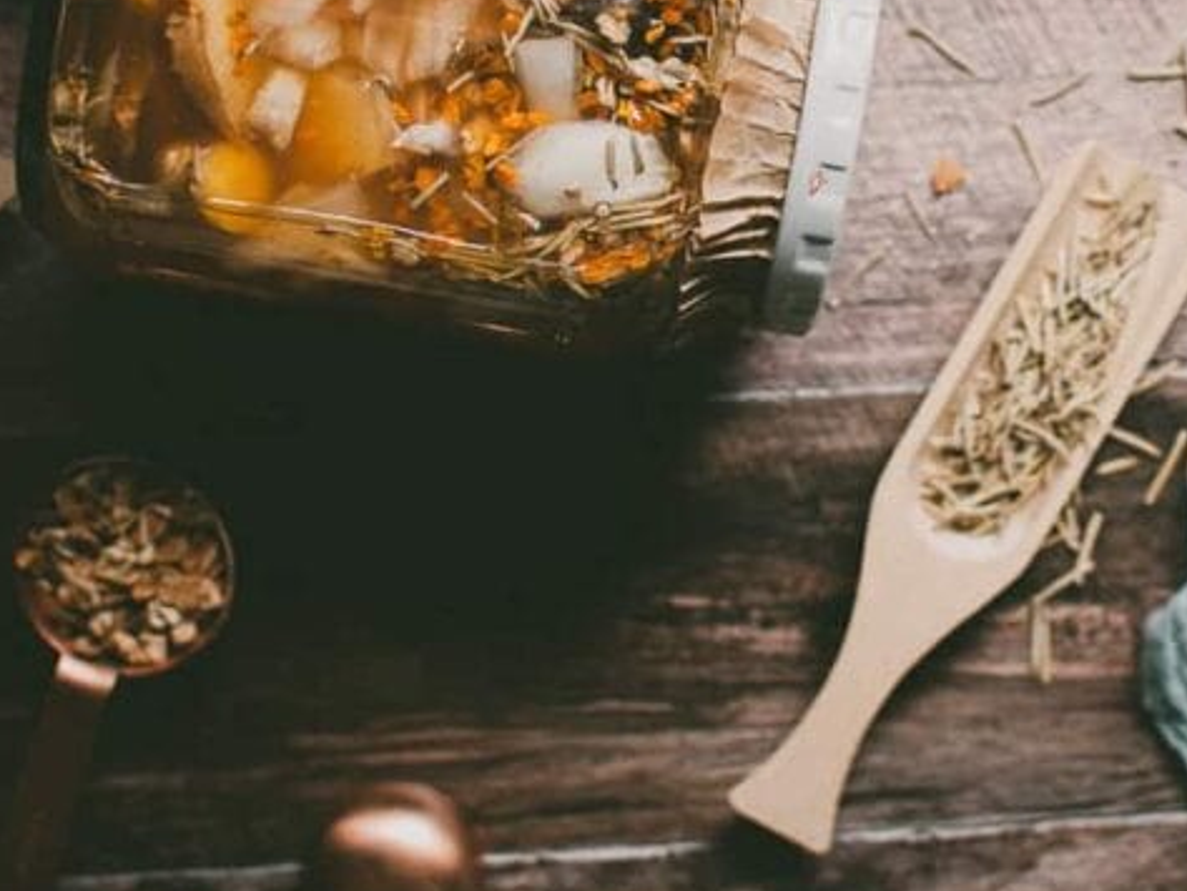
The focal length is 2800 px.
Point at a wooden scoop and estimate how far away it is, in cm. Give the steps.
Position in the image: (942, 555)
Edges: (771, 829), (1158, 186)
Span in pixels = √((1158 − 771)² + (829 − 186)²) = 750 px
True span ≈ 13.7 cm
Distance from the camera = focal length × true span ÷ span in pixels = 2800 × 13.7 ÷ 750 = 51.1 cm
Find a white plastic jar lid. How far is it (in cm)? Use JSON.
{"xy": [826, 116], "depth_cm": 45.9}
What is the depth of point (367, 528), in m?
0.521
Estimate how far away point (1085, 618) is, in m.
0.528
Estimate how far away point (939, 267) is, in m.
0.527
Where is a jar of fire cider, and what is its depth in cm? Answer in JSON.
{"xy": [442, 48], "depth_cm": 45.4}
